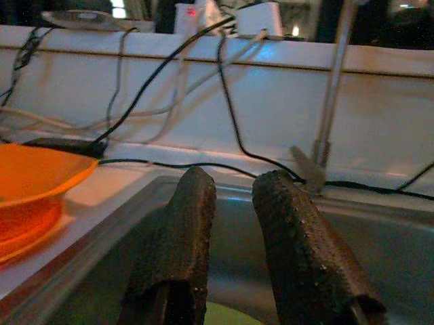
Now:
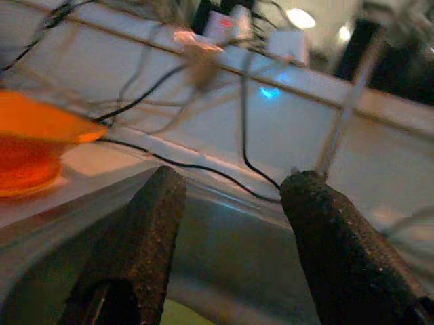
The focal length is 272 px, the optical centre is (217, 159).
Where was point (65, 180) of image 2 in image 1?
[72, 218]
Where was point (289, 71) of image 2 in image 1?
[267, 47]
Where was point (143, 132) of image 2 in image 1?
[139, 143]
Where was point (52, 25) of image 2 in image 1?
[23, 63]
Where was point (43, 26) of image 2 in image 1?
[18, 64]
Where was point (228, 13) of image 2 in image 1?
[193, 2]
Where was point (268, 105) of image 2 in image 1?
[254, 88]
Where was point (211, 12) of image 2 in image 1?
[177, 5]
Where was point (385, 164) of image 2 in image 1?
[389, 118]
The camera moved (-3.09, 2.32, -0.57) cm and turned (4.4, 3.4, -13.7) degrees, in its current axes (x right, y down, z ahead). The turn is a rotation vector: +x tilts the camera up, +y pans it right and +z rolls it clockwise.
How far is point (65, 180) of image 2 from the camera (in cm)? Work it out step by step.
In image 1: (72, 218)
Lens distortion: small
Without the rotation = (72, 218) rotated by (-4.4, -3.4, 13.7) degrees = (35, 202)
Disparity in x = 35 - 65 = -30 px
Pixels from centre = 35 - 217 = -182 px
Depth = (focal length · move right - pixels from centre · move ahead) / disparity = (272 · (-3.09) - (-182) · (-0.57)) / (-30) = (-840.48 - 103.74) / (-30) = -944.22 / (-30) = 31.5 cm
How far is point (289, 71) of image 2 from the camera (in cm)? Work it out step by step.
In image 1: (267, 47)
Lens distortion: small
Without the rotation = (267, 47) rotated by (-4.4, -3.4, 13.7) degrees = (271, 84)
Disparity in x = 271 - 289 = -18 px
Pixels from centre = 271 - 217 = 54 px
Depth = (focal length · move right - pixels from centre · move ahead) / disparity = (272 · (-3.09) - 54 · (-0.57)) / (-18) = (-840.48 - (-30.78)) / (-18) = -809.7 / (-18) = 45.0 cm
